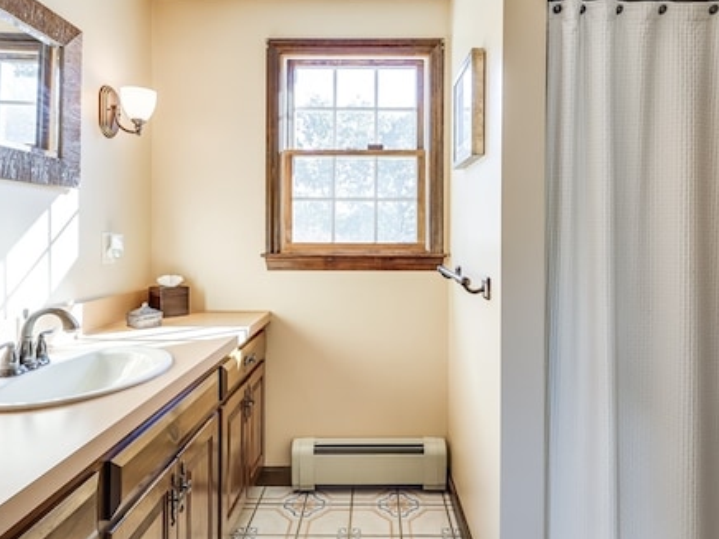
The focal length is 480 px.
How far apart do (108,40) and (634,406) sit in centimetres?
237

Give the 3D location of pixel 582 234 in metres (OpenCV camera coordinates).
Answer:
(0.65, -0.10, 1.35)

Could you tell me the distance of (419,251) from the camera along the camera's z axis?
7.79ft

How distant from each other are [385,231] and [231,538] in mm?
1490

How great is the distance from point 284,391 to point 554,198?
1.65 meters

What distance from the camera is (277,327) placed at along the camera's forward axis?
2.42 metres

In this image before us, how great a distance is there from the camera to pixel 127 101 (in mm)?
2014

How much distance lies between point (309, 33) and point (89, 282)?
152 cm

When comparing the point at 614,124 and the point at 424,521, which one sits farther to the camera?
the point at 424,521

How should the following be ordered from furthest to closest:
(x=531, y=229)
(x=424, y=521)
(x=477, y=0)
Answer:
(x=424, y=521)
(x=477, y=0)
(x=531, y=229)

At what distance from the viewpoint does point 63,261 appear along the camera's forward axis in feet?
5.75

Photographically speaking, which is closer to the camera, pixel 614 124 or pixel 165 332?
pixel 614 124

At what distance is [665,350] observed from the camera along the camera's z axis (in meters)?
1.36

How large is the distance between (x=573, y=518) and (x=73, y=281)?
187cm

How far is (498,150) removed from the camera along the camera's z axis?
136cm

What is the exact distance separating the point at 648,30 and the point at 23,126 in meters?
1.91

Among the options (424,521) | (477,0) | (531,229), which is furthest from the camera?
(424,521)

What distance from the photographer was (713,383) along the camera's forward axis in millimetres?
1375

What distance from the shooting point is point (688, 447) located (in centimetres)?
136

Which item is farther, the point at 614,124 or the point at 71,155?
the point at 71,155

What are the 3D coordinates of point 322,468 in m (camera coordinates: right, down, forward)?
(-0.17, 0.95, 2.36)

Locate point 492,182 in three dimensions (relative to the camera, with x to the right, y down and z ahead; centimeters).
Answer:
(42, -28, 146)

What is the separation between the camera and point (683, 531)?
1.38 metres
